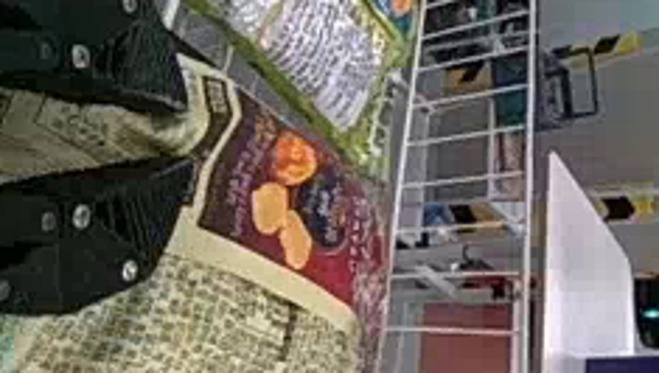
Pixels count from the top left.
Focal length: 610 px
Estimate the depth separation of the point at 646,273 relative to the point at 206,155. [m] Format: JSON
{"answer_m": 2.24}

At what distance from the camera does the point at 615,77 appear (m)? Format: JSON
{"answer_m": 2.11}

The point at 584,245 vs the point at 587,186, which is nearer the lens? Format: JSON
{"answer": "point at 584,245"}

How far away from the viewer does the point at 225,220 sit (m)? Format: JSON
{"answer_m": 0.22}

